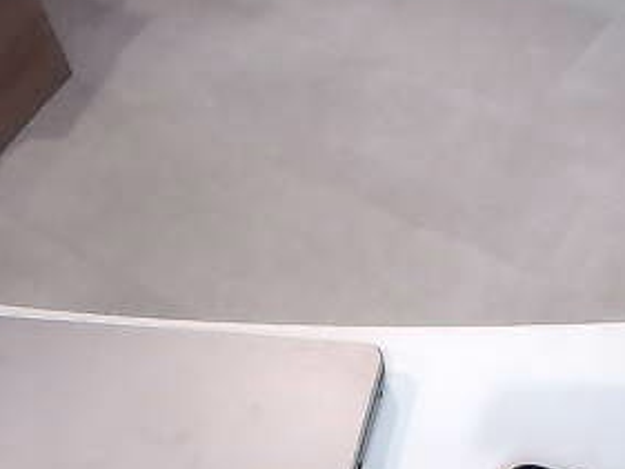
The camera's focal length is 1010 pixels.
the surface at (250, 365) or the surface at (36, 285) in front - the surface at (250, 365)
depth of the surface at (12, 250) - 1.69 m
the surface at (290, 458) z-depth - 0.45 m
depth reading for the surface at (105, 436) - 0.48 m
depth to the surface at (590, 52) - 1.77 m
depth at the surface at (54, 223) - 1.72 m
